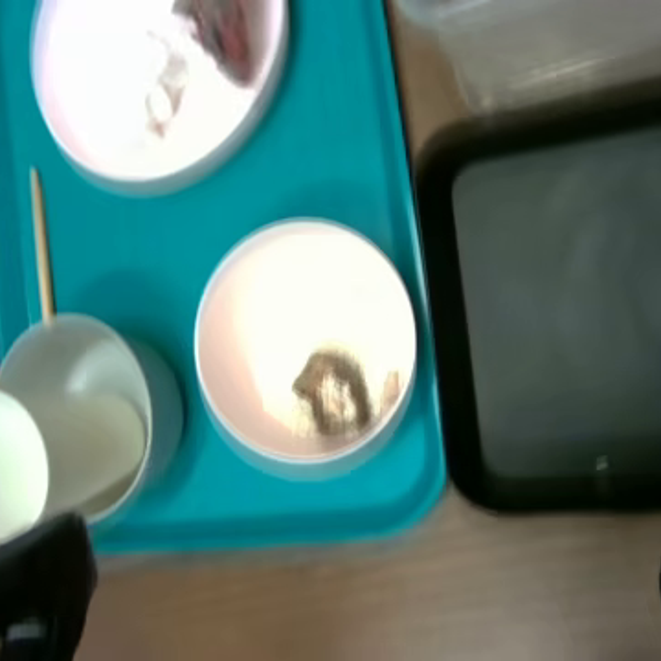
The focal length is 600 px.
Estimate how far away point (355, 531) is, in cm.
32.2
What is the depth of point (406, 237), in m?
0.329
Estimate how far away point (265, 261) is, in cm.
32.0
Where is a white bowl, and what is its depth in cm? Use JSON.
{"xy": [307, 349], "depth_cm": 32.7}
